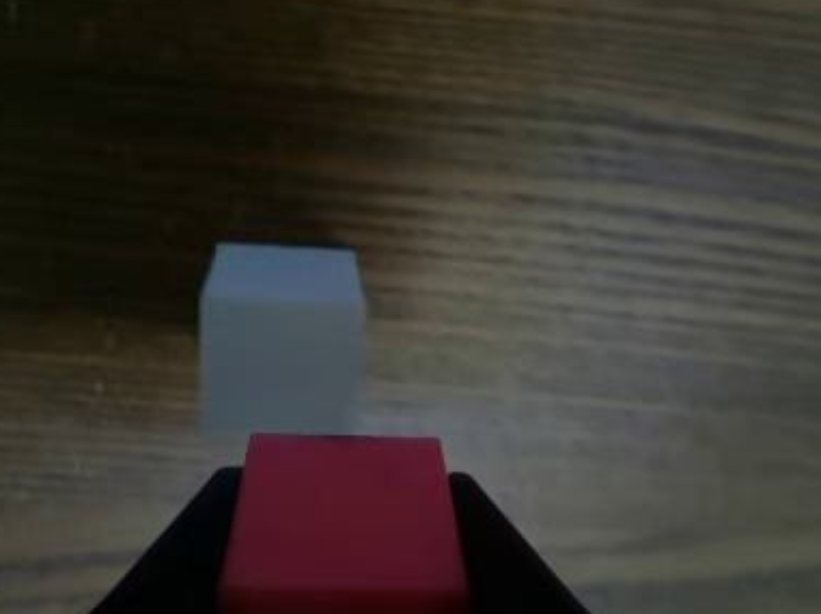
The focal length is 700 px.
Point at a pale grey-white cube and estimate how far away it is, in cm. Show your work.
Position in the image: (285, 311)
Edge pixels: (201, 338), (363, 338)
Size in pixels = 363 - 201 = 162 px
Actual size ~ 3.1 cm
Depth = focal length * actual size / size in pixels = 700 * 3.1 / 162 = 13.4 cm
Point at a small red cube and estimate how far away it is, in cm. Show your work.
Position in the image: (341, 556)
Edge pixels: (231, 538), (457, 538)
Size in pixels = 457 - 231 = 226 px
Actual size ~ 2.4 cm
Depth = focal length * actual size / size in pixels = 700 * 2.4 / 226 = 7.4 cm
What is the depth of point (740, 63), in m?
0.127
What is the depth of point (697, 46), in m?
0.125
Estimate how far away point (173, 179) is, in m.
0.127
